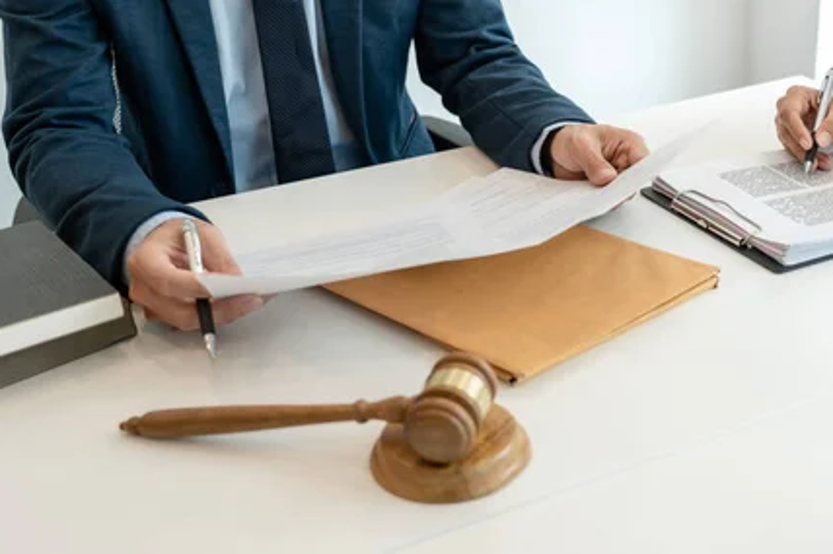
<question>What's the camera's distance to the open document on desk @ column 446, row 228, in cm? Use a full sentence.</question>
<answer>The open document on desk @ column 446, row 228 appears at a camera distance of 139.6 centimeters.</answer>
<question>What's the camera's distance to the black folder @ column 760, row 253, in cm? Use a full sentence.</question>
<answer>The black folder @ column 760, row 253 appears at a camera distance of 142.0 centimeters.</answer>
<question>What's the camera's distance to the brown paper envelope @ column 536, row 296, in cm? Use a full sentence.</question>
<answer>The brown paper envelope @ column 536, row 296 appears at a camera distance of 132.6 centimeters.</answer>
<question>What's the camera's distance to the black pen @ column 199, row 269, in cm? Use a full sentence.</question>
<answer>The black pen @ column 199, row 269 appears at a camera distance of 128.6 centimeters.</answer>
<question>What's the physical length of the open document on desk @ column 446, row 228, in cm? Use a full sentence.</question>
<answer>The physical length of the open document on desk @ column 446, row 228 comes to roughly 45.9 centimeters.</answer>
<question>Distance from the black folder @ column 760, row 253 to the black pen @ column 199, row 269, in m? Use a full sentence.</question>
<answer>Between the black pen @ column 199, row 269 and the black folder @ column 760, row 253, the distance is 0.499 meters.</answer>
